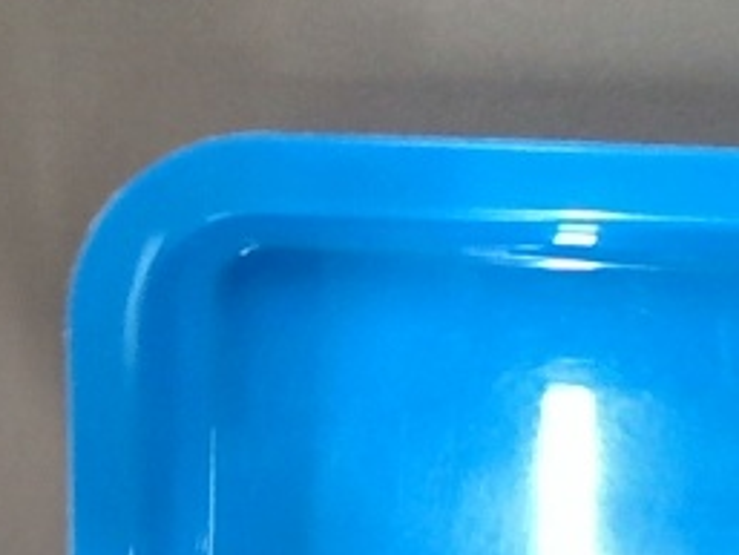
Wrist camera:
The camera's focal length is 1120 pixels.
1. Where along the depth axis is the point at (406, 544), counting from the camera in inches?
9.7 inches, roughly.
2. The point at (421, 314) further away than the point at (145, 268)?
Yes
3. Please report the distance between the lens and the point at (122, 421). (in inches)
The camera is 8.3 inches from the point at (122, 421).
4. How far does the point at (145, 268) sit from the point at (50, 58) in inches?
Roughly 2.2 inches.
5. How much distance separates the camera from the point at (171, 260) in inches?
That's 8.2 inches.
6. the point at (392, 196) further than 4 inches from cam
Yes
7. depth from camera for the point at (50, 58)
(in inches)
9.1 inches or so.
